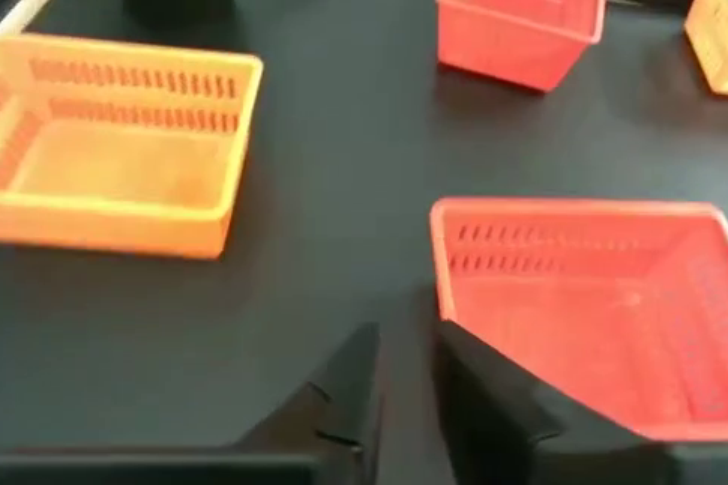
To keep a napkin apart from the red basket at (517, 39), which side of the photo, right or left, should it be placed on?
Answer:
left
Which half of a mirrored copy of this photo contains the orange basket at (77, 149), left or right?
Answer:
right
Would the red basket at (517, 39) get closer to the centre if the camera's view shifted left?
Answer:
no
